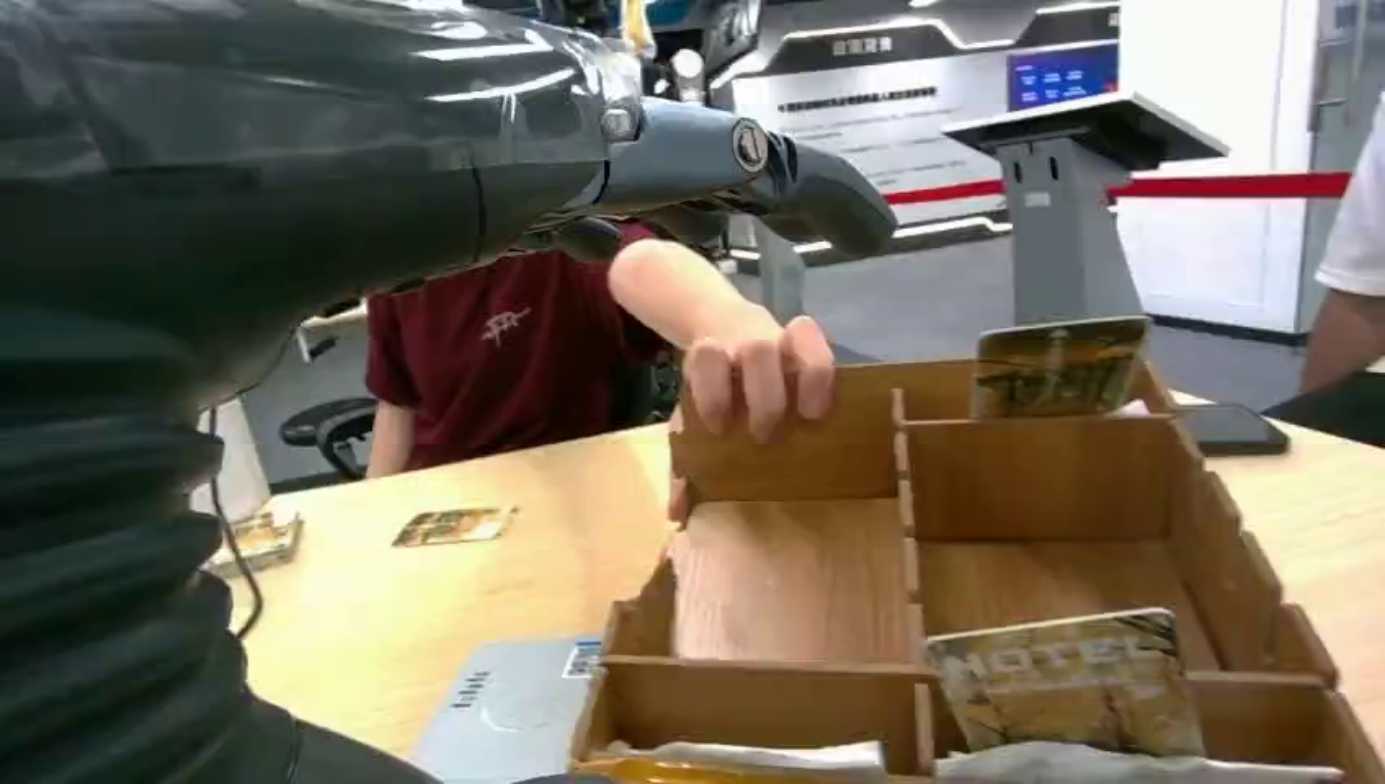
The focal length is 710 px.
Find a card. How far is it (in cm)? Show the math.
Position in the image: (1055, 368)
Edge pixels: (975, 372), (1135, 364)
Apparent span = √((1135 - 975)² + (372 - 364)²) = 160 px
Actual span ≈ 5.2 cm
Depth = focal length × actual span / apparent span = 710 × 5.2 / 160 = 23.1 cm
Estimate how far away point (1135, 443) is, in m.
0.254
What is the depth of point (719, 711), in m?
0.205
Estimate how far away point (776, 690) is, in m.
0.199
